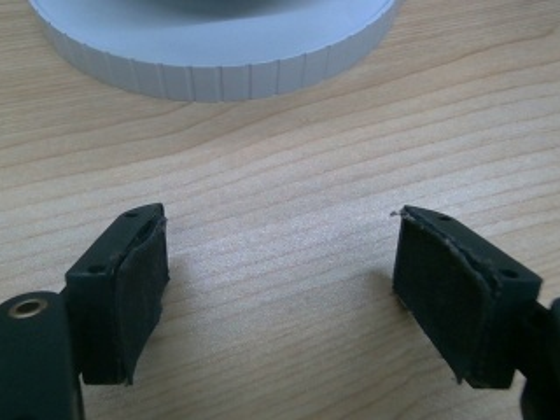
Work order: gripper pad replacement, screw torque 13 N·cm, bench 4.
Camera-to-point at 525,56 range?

16.3 centimetres.

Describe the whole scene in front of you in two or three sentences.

I'm looking at a light wooden-looking surface with visible grain. My black gripper fingers come in from the lower left and lower right, with nothing held between them. Beyond them, a round, pale bluish-grey object with a ridged edge is cut off by the top of the view.

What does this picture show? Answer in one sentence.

My two dark gripper fingers are open above a light wood-grain surface, with part of a round, pale object with a ridged rim at the top.

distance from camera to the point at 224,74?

13.0 centimetres.

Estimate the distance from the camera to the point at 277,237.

11.3 centimetres.

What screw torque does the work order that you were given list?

The work order lists a screw torque of 13 N·cm.

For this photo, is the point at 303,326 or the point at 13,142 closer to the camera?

The point at 303,326.

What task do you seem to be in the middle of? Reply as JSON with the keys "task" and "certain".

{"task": "unclear; the gripper is open with nothing between its fingers", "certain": false}

